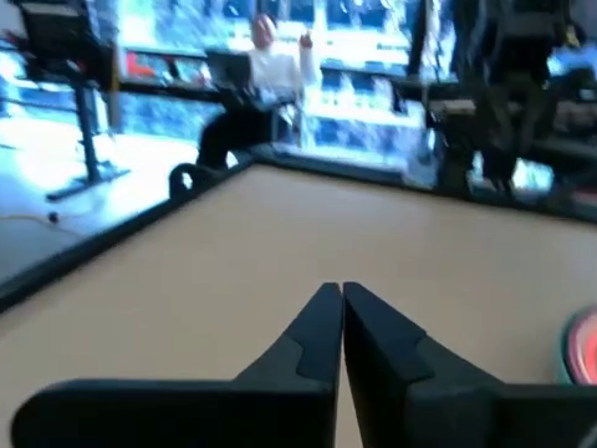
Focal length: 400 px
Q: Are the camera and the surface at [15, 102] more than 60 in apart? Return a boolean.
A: True
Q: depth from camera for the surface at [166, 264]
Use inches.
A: Looking through the camera, the surface at [166, 264] is about 17.2 in away.
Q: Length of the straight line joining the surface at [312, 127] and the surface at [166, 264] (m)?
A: The surface at [166, 264] lies at a distance from the surface at [312, 127] of about 2.592 m.
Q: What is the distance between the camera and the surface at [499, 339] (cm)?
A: The depth of the surface at [499, 339] is 36.3 cm.
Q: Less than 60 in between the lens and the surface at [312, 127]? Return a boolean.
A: False
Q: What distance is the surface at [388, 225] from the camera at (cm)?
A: From the lens, the surface at [388, 225] is about 56.9 cm away.
